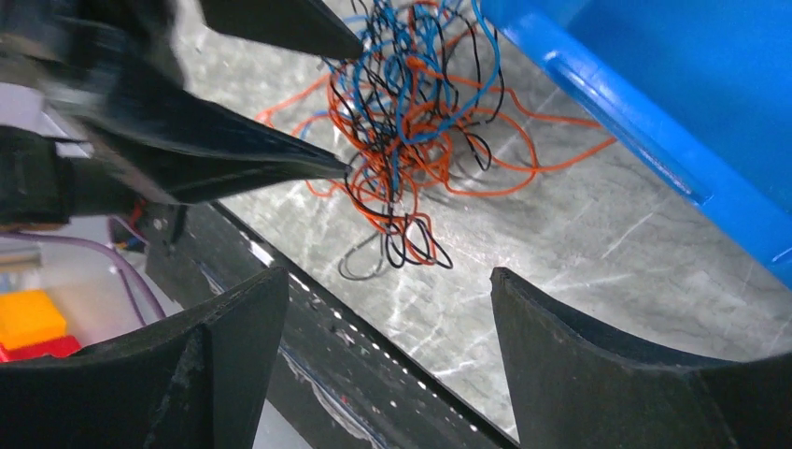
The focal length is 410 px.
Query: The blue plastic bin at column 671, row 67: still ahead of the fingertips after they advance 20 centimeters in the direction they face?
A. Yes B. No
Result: B.
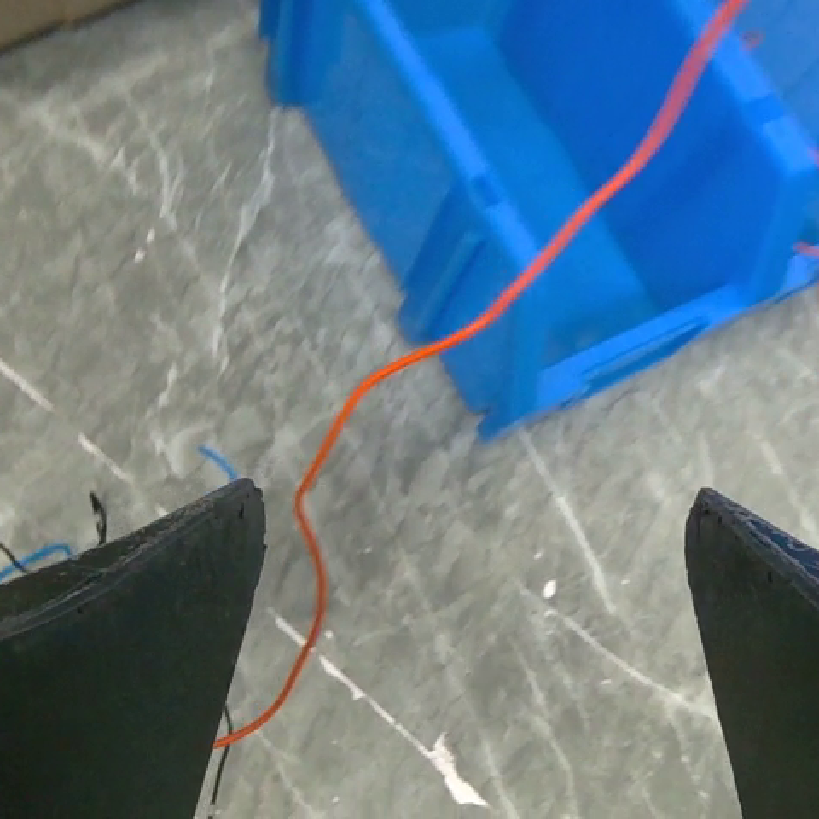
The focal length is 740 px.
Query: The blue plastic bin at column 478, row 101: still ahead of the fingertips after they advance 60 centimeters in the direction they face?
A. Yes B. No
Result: B.
